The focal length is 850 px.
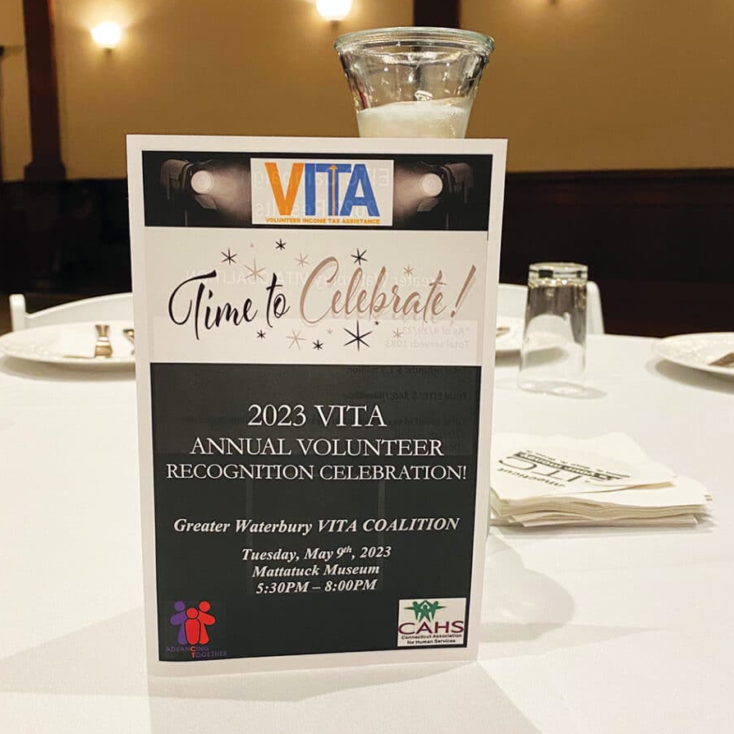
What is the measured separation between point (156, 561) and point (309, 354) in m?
0.11

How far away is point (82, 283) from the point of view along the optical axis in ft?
19.4

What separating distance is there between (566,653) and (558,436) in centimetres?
37

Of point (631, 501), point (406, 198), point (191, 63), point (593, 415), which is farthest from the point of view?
point (191, 63)

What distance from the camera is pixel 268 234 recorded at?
34cm

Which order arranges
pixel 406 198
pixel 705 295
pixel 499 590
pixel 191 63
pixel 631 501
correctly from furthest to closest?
pixel 191 63
pixel 705 295
pixel 631 501
pixel 499 590
pixel 406 198

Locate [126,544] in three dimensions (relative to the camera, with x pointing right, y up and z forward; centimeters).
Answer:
(-15, -11, 52)

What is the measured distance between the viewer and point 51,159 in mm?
5780

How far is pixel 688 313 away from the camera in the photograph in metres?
4.46

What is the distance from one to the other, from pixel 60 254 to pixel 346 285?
19.6 feet

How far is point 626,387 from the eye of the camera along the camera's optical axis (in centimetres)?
100

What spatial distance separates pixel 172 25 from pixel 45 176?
1.36m

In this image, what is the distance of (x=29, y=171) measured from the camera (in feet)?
19.2

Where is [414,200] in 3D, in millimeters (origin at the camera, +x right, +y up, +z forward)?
(19, 67, 343)

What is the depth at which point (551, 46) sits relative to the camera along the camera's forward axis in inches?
176

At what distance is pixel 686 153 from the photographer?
14.3 ft

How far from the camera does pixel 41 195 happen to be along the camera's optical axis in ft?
19.2

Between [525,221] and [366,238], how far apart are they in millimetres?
4493

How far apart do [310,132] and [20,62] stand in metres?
2.34

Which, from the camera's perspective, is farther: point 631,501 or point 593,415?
point 593,415

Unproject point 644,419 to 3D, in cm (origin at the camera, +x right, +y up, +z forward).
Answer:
(28, -5, 85)

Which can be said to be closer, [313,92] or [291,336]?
[291,336]

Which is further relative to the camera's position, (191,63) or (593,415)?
(191,63)
